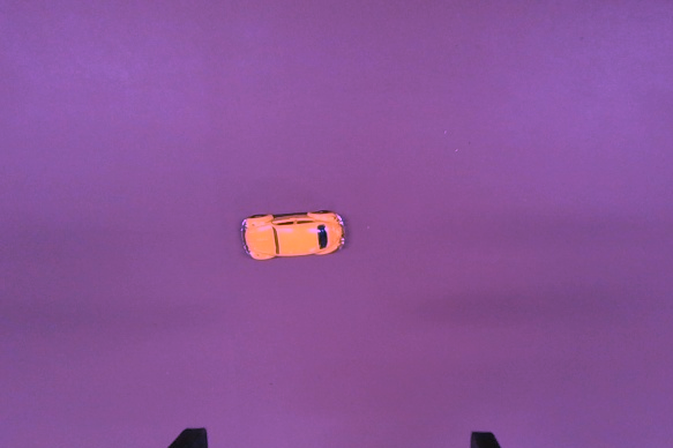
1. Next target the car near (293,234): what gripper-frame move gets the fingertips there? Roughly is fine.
You'd move 7cm to the left, 7cm up and 31cm forward.
